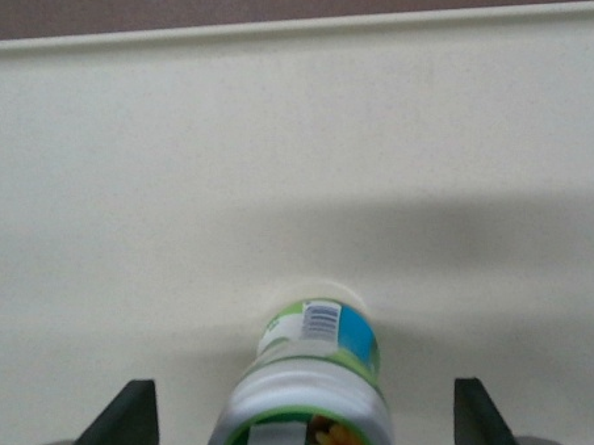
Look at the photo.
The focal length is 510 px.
From pixel 167,11 to the cream tray near 503,156 it is 148 mm.
From the green gum near 306,419 to pixel 182,341 it is 104 mm.
From pixel 172,187 to pixel 538,133 it is 152 mm.
From pixel 479,70 to pixel 302,210 it is 91 mm.
The cream tray near 503,156 lies at roughly 199 mm from the camera.
Between pixel 167,11 and the green gum near 306,419, the one that lies farther from the camera is pixel 167,11.
